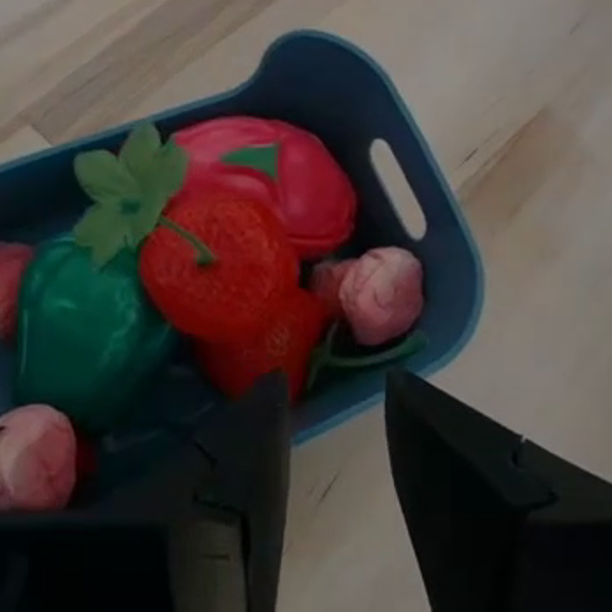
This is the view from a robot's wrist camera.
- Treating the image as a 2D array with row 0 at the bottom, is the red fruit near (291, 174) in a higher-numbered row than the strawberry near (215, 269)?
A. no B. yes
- B
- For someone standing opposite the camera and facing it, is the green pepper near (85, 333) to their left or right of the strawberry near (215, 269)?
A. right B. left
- A
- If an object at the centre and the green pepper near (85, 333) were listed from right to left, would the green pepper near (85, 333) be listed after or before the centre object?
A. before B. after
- B
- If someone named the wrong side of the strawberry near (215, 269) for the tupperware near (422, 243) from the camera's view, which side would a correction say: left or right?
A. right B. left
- A
